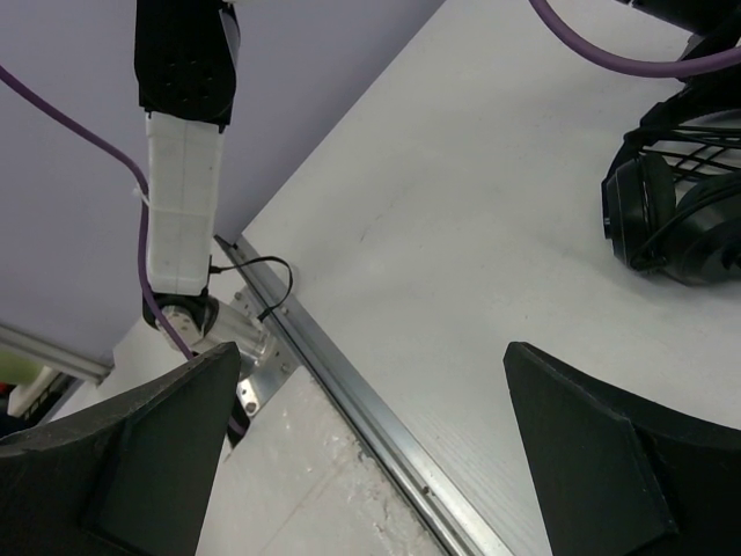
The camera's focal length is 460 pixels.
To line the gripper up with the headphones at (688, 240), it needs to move 0.203 metres right.
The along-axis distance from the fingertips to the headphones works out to 0.129 metres.
